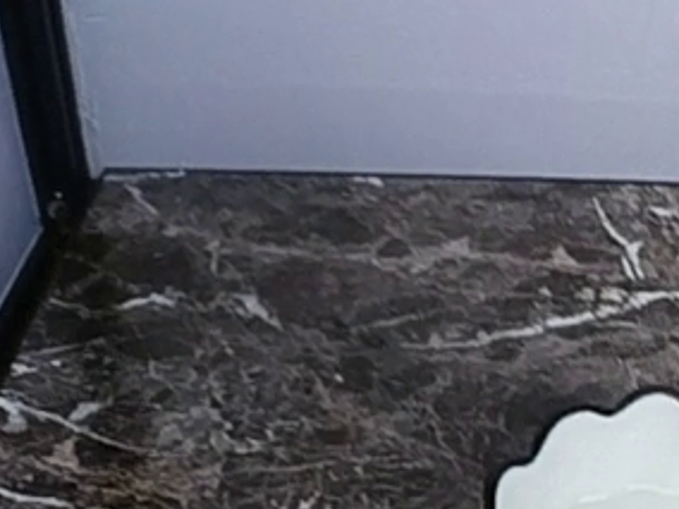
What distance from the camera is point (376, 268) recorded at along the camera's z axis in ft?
1.294

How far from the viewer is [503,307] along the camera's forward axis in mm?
372

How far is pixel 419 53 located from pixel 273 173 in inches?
4.68

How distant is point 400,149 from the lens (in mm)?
488

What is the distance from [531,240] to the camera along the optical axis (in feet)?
1.357

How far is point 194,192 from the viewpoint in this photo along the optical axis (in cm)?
44.8

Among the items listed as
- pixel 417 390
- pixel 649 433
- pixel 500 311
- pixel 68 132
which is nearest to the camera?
pixel 649 433

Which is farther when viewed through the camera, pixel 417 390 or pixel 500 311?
pixel 500 311

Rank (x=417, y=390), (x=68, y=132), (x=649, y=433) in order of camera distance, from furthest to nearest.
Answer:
(x=68, y=132) > (x=417, y=390) > (x=649, y=433)

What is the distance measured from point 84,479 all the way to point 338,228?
190mm

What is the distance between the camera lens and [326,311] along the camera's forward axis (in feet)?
1.213

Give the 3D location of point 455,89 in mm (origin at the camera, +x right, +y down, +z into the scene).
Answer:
(68, -94, 464)

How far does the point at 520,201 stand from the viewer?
1.456ft

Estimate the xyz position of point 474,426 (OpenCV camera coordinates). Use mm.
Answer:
(53, 67, 315)

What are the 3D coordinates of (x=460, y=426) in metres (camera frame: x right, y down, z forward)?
(0.048, 0.067, 0.314)

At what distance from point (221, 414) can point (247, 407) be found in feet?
0.037

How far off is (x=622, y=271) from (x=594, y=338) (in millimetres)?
54

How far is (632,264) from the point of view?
0.397m

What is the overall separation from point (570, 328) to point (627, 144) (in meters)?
0.171

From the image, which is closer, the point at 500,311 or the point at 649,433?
the point at 649,433

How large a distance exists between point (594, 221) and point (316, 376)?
185mm

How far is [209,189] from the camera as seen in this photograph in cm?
45.1
